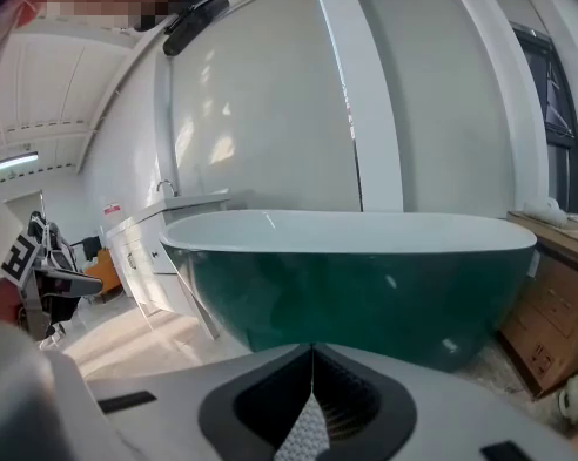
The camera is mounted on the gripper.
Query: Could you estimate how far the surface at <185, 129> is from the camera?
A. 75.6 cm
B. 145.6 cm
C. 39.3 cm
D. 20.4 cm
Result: B
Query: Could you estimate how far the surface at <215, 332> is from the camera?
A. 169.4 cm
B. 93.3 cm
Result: B
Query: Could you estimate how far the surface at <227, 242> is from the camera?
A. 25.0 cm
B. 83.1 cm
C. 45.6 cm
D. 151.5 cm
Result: B
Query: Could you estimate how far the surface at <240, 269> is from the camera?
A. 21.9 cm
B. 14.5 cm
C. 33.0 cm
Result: C
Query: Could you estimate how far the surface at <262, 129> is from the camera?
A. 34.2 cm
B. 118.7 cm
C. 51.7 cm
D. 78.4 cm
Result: B
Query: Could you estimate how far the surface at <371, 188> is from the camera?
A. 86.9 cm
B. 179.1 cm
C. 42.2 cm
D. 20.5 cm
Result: A
